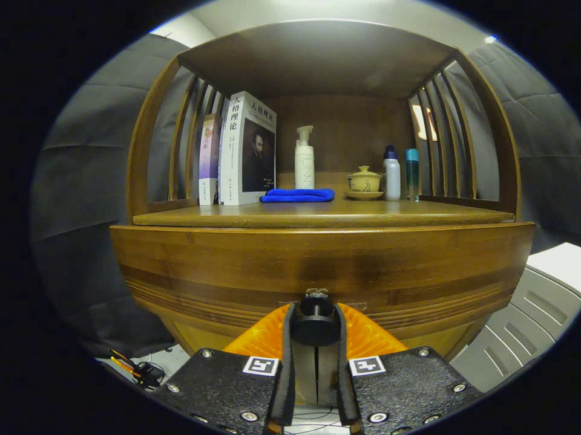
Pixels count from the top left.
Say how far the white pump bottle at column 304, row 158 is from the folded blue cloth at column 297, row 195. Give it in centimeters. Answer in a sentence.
The distance separating the white pump bottle at column 304, row 158 and the folded blue cloth at column 297, row 195 is roughly 10.2 cm.
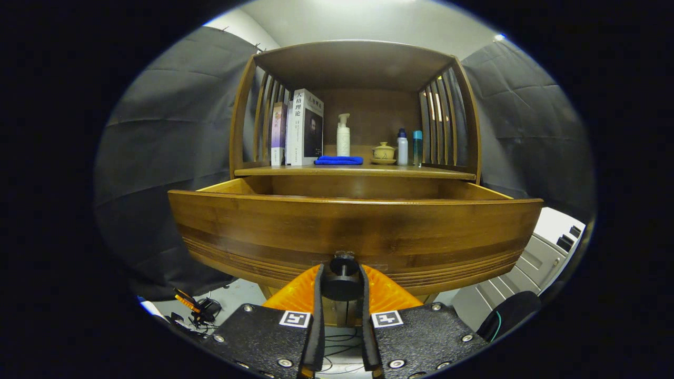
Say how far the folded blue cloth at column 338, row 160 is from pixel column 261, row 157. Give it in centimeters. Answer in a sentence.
The distance separating the folded blue cloth at column 338, row 160 and pixel column 261, row 157 is roughly 23.5 cm.
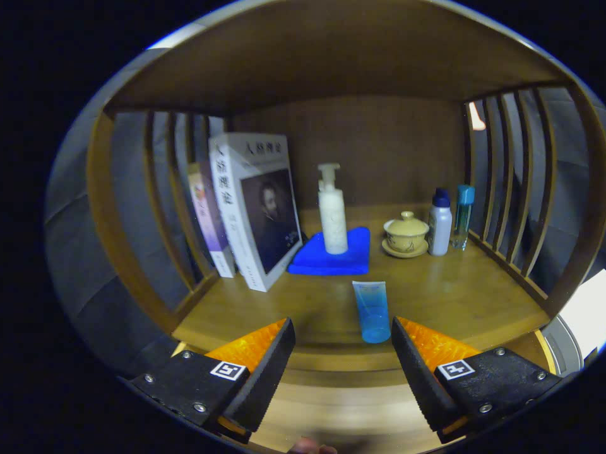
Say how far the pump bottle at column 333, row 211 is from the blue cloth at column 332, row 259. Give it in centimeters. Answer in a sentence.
The distance separating the pump bottle at column 333, row 211 and the blue cloth at column 332, row 259 is roughly 9.4 cm.
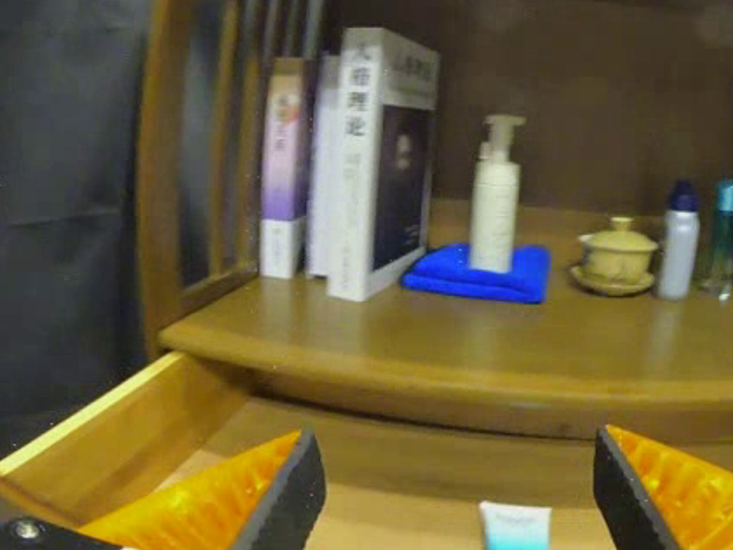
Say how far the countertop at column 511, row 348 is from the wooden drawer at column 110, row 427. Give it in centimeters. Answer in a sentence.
The distance separating the countertop at column 511, row 348 and the wooden drawer at column 110, row 427 is roughly 29.5 cm.
